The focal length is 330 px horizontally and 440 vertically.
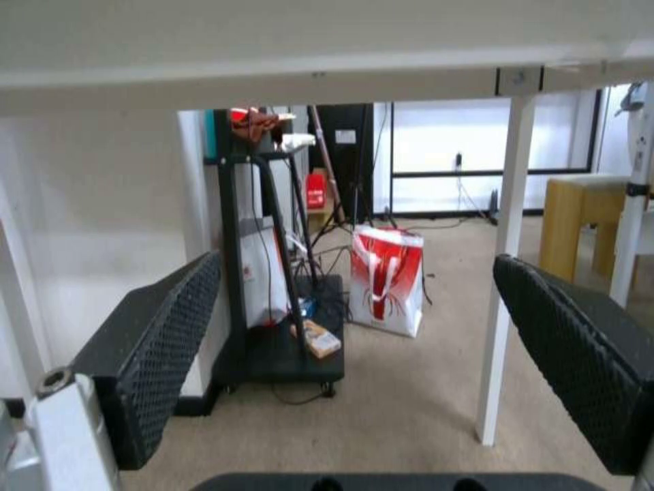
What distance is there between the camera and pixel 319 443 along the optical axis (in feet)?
2.941

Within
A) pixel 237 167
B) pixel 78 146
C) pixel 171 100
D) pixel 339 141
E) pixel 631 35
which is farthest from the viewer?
pixel 339 141

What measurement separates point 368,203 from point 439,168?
68.1cm

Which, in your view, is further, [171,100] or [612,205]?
[612,205]

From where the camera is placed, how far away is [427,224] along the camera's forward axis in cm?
284.0

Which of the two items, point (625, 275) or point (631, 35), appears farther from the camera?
point (625, 275)

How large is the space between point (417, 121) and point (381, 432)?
2.337 metres

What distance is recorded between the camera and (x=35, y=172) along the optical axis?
848mm

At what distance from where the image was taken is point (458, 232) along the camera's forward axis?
2.614m

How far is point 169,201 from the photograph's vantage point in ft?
2.821

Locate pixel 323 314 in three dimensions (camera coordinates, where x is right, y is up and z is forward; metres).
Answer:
(-0.021, -0.199, 1.328)

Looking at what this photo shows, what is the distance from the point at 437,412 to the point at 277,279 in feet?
1.976

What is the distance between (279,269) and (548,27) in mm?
997

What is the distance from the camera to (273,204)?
98.8 centimetres

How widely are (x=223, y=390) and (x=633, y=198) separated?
1471mm

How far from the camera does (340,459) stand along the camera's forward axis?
852 mm

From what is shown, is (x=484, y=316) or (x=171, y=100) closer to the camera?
(x=171, y=100)

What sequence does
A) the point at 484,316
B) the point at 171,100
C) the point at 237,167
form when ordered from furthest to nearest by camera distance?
the point at 484,316 > the point at 237,167 > the point at 171,100

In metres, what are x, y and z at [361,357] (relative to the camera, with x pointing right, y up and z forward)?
(0.119, -0.305, 1.228)

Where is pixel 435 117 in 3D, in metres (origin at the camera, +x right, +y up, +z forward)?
(0.910, 0.836, 2.828)

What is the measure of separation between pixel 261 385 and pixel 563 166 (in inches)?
119.24

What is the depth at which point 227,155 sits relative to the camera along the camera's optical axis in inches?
37.58

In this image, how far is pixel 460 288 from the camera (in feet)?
5.678
